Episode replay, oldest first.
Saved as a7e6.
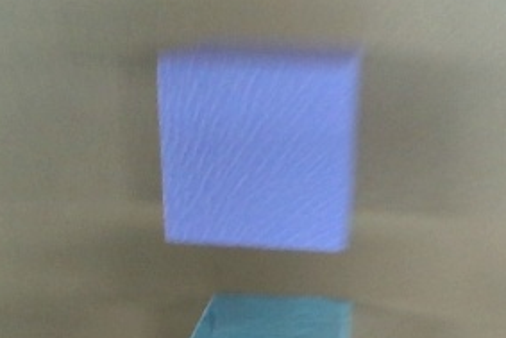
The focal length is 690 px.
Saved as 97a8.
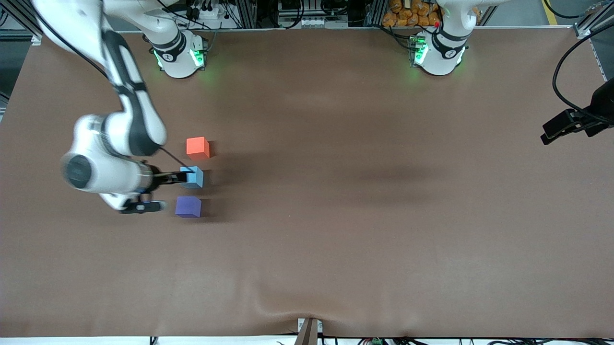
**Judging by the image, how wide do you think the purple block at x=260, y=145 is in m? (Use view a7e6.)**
0.061 m.

